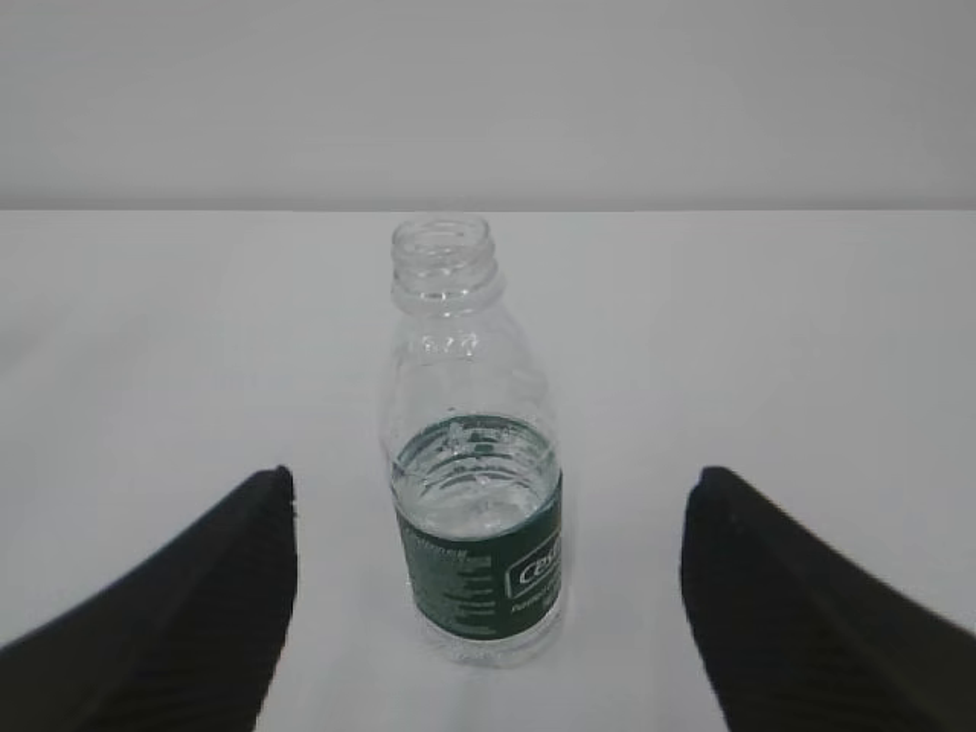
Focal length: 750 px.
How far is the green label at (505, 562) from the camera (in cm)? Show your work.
True span ≈ 5.2 cm
Endpoints: (412, 582), (558, 552)
Apparent span = √((558 − 412)² + (582 − 552)²) = 149 px
Distance from the camera = focal length × true span / apparent span = 750 × 5.2 / 149 = 26.2 cm
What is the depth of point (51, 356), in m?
0.473
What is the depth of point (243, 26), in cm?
54.5
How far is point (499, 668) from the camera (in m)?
0.284
